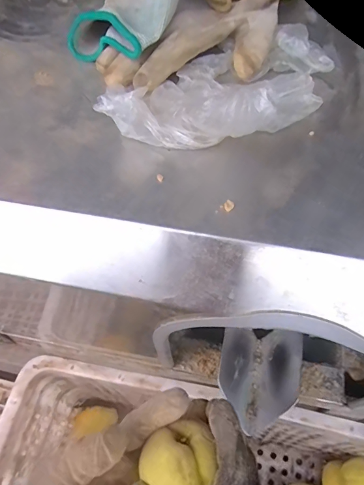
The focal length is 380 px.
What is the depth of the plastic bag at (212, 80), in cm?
27.4
